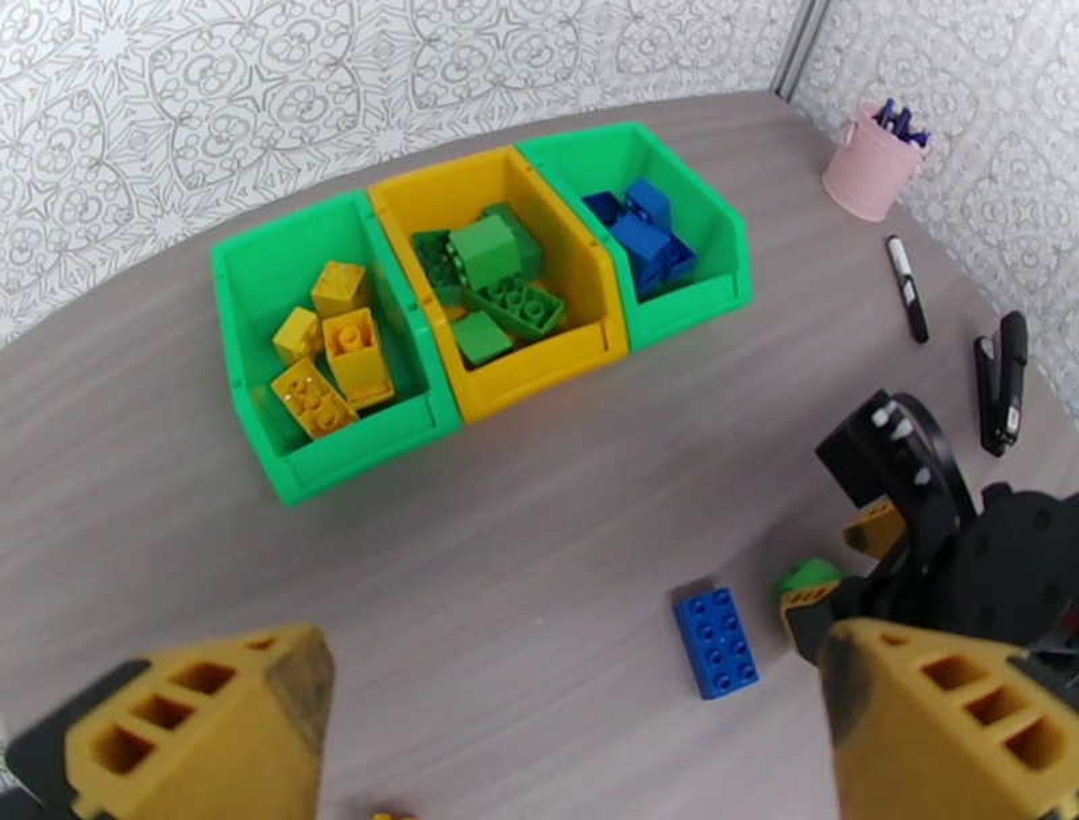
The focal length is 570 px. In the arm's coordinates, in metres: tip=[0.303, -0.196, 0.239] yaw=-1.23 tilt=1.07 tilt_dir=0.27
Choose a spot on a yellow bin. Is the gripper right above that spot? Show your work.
Yellow bin: at (546, 382)
Spot straight below the gripper: (510, 705)
Gap right in the picture ≈ 0.014 m
Gap up in the picture ≈ 0.189 m
Picture right, in the arm's axes = (cos(yaw), sin(yaw)) = (cos(-1.23), sin(-1.23)) = (0.334, -0.942)
Picture up, in the arm's axes = (-sin(yaw), cos(yaw)) = (0.942, 0.334)
Move = gap right × picture right + gap up × picture up = 0.014 × (0.334, -0.942) + 0.189 × (0.942, 0.334) = (0.183, 0.050) m
Goal = tip + move = (0.303, -0.196) + (0.183, 0.050) = (0.486, -0.146) m
Distance to move = √(0.183² + 0.050²) = 0.190 m
Lined up (within 0.02 m)? 0.190 ≥ 0.02, so no
